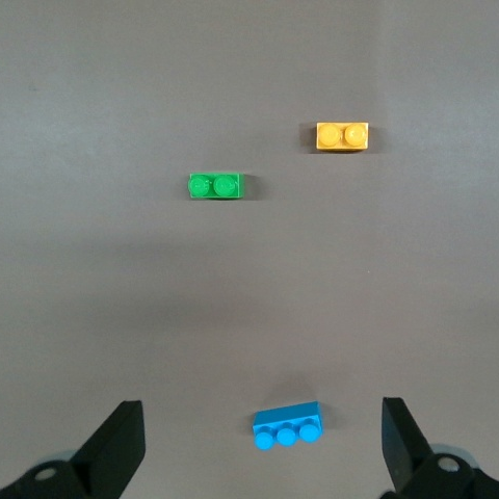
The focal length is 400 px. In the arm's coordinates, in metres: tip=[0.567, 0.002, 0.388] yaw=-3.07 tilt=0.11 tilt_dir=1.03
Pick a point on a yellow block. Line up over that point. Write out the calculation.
Yellow block: at (334, 135)
Where the gripper would land: (301, 247)
Gap right in the image ~ 0.042 m
Gap up in the image ~ 0.142 m
Image right, in the arm's axes = (cos(yaw), sin(yaw)) = (cos(-3.07), sin(-3.07)) = (-0.997, -0.072)
Image up, in the arm's axes = (-sin(yaw), cos(yaw)) = (0.072, -0.997)
Move = gap right * image right + gap up * image up = 0.042 * (-0.997, -0.072) + 0.142 * (0.072, -0.997) = (-0.032, -0.145) m
Goal = tip + move = (0.567, 0.002) + (-0.032, -0.145) = (0.535, -0.143) m
Length of the move = sqrt((-0.032)**2 + (-0.145)**2) = 0.148 m
Lined up already (within 0.02 m)? 0.148 >= 0.02, so no
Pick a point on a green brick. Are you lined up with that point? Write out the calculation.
Green brick: at (207, 186)
Where the gripper would land: (301, 247)
Gap right in the image ~ -0.112 m
Gap up in the image ~ 0.084 m
Image right, in the arm's axes = (cos(yaw), sin(yaw)) = (cos(-3.07), sin(-3.07)) = (-0.997, -0.072)
Image up, in the arm's axes = (-sin(yaw), cos(yaw)) = (0.072, -0.997)
Move = gap right * image right + gap up * image up = -0.112 * (-0.997, -0.072) + 0.084 * (0.072, -0.997) = (0.118, -0.076) m
Goal = tip + move = (0.567, 0.002) + (0.118, -0.076) = (0.685, -0.074) m
Length of the move = sqrt(0.118**2 + (-0.076)**2) = 0.140 m
Lined up (within 0.02 m)? 0.140 >= 0.02, so no
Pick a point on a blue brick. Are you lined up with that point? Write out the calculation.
Blue brick: at (290, 423)
Where the gripper would land: (301, 247)
Gap right in the image ~ -0.016 m
Gap up in the image ~ -0.238 m
Image right, in the arm's axes = (cos(yaw), sin(yaw)) = (cos(-3.07), sin(-3.07)) = (-0.997, -0.072)
Image up, in the arm's axes = (-sin(yaw), cos(yaw)) = (0.072, -0.997)
Move = gap right * image right + gap up * image up = -0.016 * (-0.997, -0.072) + (-0.238) * (0.072, -0.997) = (-0.001, 0.238) m
Goal = tip + move = (0.567, 0.002) + (-0.001, 0.238) = (0.566, 0.240) m
Length of the move = sqrt((-0.001)**2 + 0.238**2) = 0.238 m
Lined up (within 0.02 m)? 0.238 >= 0.02, so no
